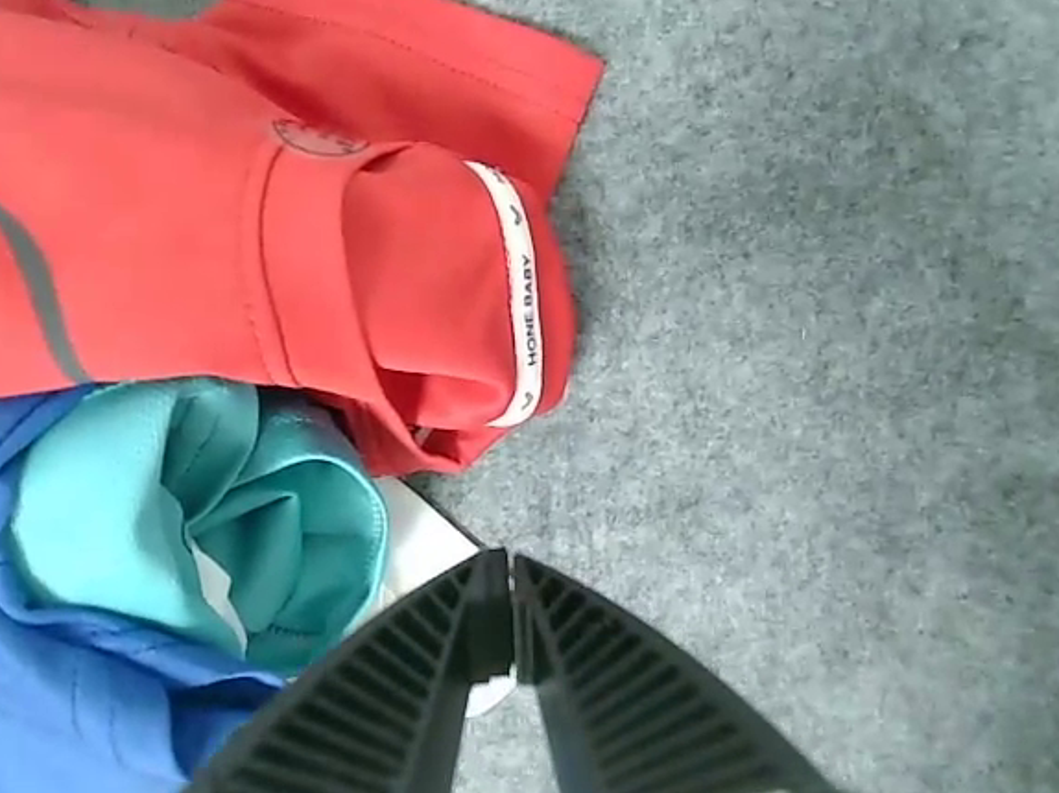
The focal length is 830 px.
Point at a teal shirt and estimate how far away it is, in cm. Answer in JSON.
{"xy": [207, 509], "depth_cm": 19.3}
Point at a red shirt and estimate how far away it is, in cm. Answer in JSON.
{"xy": [286, 187], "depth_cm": 16.9}
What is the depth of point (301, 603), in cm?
23.4
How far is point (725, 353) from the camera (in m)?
0.243
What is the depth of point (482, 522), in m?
0.257
